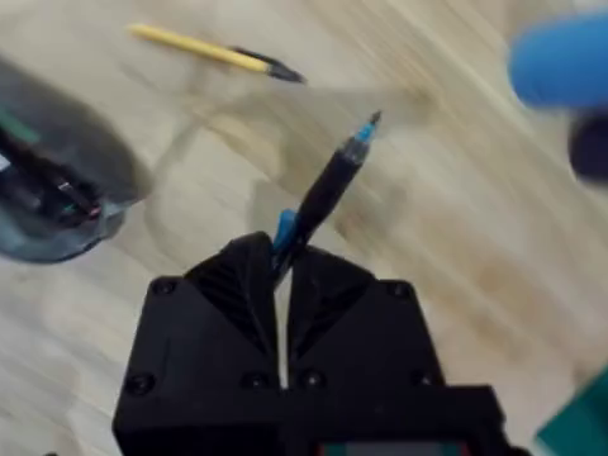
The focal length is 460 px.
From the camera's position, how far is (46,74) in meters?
0.367

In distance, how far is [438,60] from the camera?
16.37 inches

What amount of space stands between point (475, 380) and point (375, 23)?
0.371 metres

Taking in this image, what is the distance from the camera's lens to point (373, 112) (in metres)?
0.417

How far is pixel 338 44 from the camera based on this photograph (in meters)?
0.399

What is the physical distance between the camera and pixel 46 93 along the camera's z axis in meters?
0.363

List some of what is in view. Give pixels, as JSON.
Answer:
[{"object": "black pen", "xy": [326, 202]}]

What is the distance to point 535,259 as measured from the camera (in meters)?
0.477

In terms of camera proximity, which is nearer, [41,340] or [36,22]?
[36,22]

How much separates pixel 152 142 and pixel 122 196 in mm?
59

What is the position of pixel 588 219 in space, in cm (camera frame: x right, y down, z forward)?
(28.2, -0.8, 47.7)

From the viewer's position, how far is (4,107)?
0.321m

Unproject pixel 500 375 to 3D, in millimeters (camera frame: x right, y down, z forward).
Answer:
(207, 156, 503)

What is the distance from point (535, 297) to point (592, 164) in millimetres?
142

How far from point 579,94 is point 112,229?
40.5 cm

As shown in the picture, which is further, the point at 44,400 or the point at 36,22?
the point at 44,400

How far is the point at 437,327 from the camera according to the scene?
0.477 m
